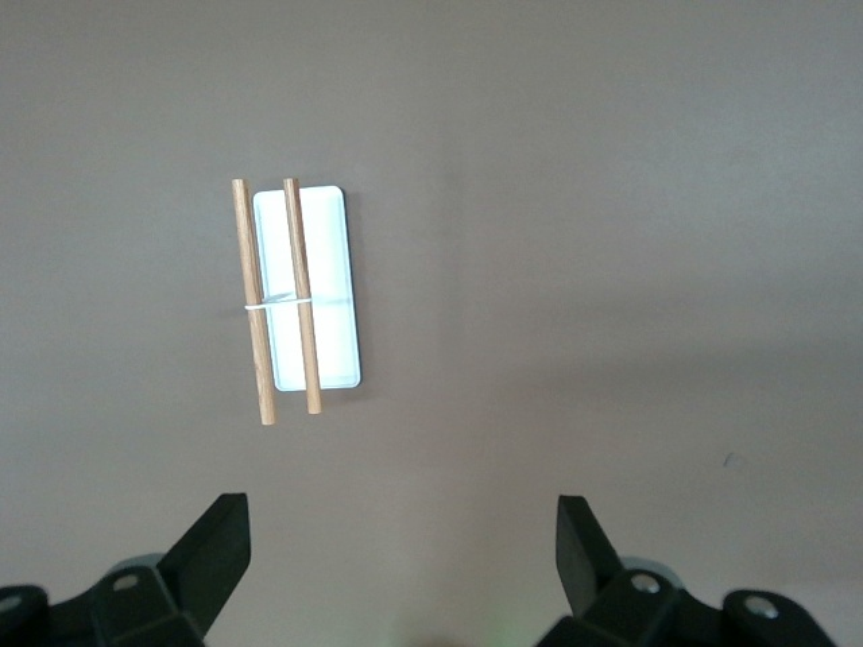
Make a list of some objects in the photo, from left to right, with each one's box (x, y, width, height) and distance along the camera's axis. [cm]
wooden stick: [232, 179, 44, 246], 48.8 cm
white plastic box: [254, 186, 107, 205], 61.5 cm
wooden stick: [285, 178, 37, 236], 51.1 cm

